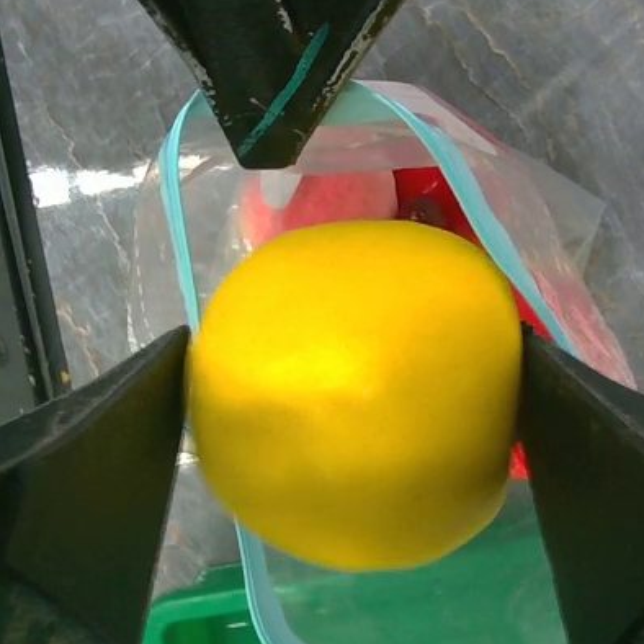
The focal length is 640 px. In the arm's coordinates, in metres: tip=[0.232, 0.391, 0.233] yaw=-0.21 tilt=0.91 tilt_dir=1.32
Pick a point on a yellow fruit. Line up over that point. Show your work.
Yellow fruit: at (355, 388)
Where the gripper would land: (351, 347)
Error right in the picture: about -0.001 m
Error up in the picture: about -0.003 m
Picture right, in the arm's axes = (cos(yaw), sin(yaw)) = (cos(-0.21), sin(-0.21)) = (0.978, -0.208)
Picture up, in the arm's axes = (-sin(yaw), cos(yaw)) = (0.208, 0.978)
Move = error right * picture right + error up * picture up = -0.001 * (0.978, -0.208) + (-0.003) * (0.208, 0.978) = (-0.002, -0.003) m
Goal = tip + move = (0.232, 0.391) + (-0.002, -0.003) = (0.230, 0.388) m
Length of the move = sqrt((-0.002)^2 + (-0.003)^2) = 0.004 m
Already lined up (within 0.02 m)? 0.004 < 0.02, so yes
